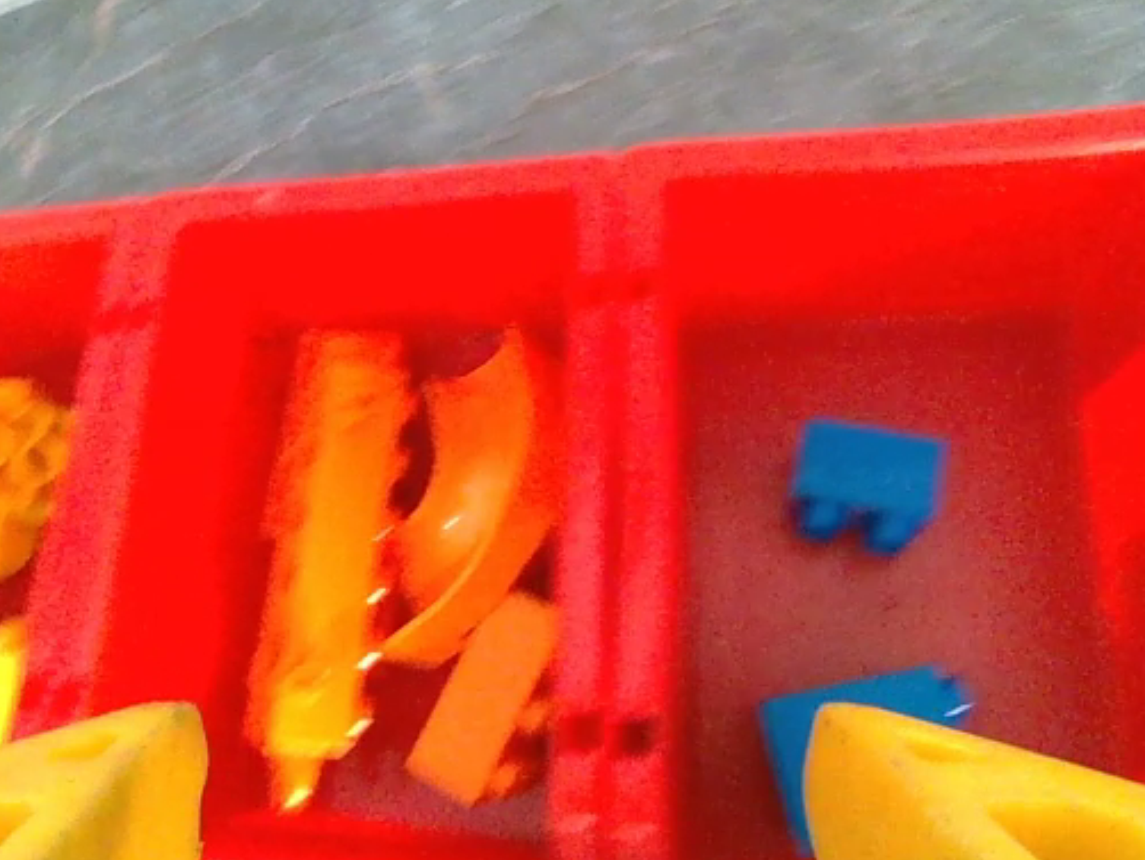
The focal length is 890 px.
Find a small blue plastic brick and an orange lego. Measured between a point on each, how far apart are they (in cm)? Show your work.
Small blue plastic brick: pixel (872, 477), depth ~ 20.6 cm
Orange lego: pixel (340, 455), depth ~ 22.5 cm
Difference across the image ~ 12.6 cm
Depth difference = 22.5 - 20.6 = 1.9 cm
Distance = sqrt(difference across the image**2 + depth difference**2) = sqrt(12.6**2 + 1.9**2) = 12.7 cm
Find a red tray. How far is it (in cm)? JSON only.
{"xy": [1000, 288], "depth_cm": 22.6}
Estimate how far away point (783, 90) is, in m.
0.281
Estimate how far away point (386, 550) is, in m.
0.226
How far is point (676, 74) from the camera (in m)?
0.293
